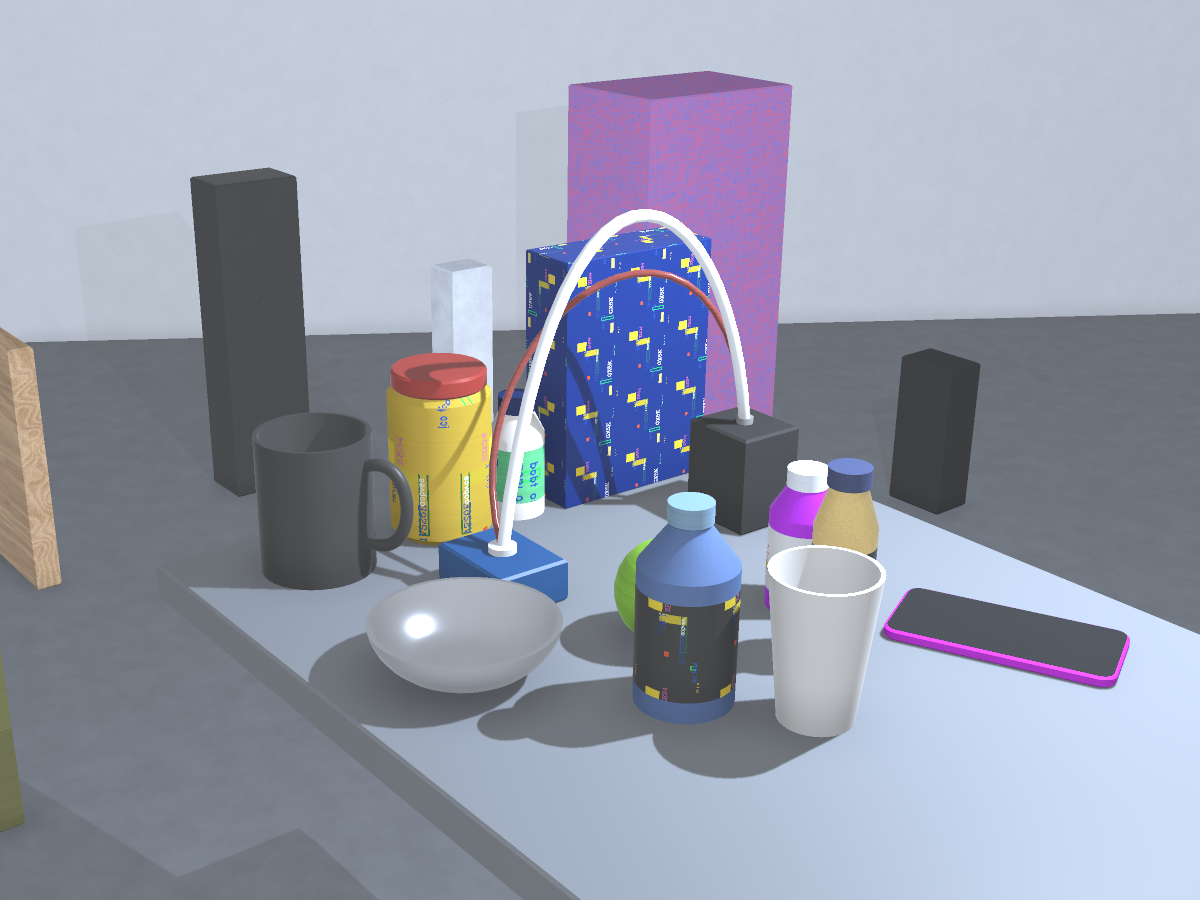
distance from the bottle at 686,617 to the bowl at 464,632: 192 millimeters
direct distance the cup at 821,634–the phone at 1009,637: 210 millimeters
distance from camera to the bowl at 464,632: 1065 millimeters
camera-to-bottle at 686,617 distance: 944 millimeters
